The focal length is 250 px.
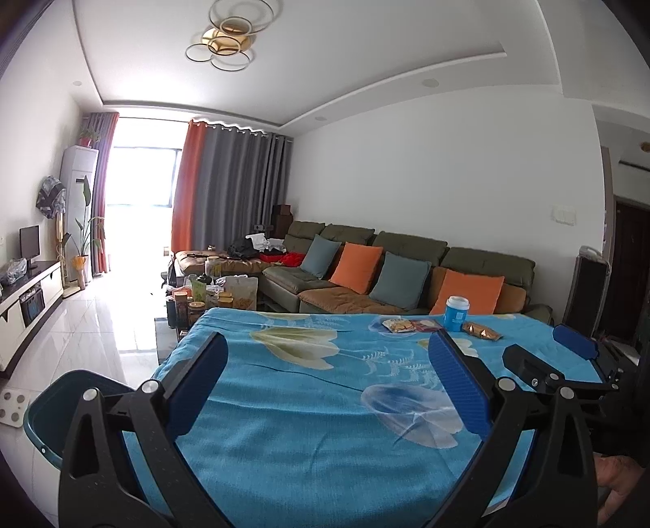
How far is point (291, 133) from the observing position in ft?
12.46

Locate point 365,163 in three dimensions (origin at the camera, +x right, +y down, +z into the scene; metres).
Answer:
(0.443, -1.167, 2.731)

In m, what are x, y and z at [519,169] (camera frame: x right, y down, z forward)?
(1.499, -0.729, 1.423)

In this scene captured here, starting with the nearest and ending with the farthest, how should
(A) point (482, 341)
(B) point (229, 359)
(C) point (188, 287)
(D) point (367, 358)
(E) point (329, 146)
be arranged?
(B) point (229, 359)
(D) point (367, 358)
(A) point (482, 341)
(C) point (188, 287)
(E) point (329, 146)

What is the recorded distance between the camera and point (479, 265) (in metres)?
1.54

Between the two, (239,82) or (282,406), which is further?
(239,82)

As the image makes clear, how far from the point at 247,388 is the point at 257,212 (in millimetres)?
3943

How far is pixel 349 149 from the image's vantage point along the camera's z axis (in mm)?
2960

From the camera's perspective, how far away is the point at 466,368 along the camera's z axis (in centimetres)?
7.6

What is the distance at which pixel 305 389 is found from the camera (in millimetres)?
290

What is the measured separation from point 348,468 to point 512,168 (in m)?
2.15

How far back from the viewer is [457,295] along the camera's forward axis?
143.6cm

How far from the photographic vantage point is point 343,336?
466 millimetres

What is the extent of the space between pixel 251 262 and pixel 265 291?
1.239 feet

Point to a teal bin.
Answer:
(61, 400)

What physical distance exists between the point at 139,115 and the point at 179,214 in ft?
5.75

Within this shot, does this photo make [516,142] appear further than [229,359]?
Yes

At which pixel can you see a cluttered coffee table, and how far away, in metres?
[211,297], 1.129 metres

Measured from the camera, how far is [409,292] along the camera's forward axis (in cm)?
170.0
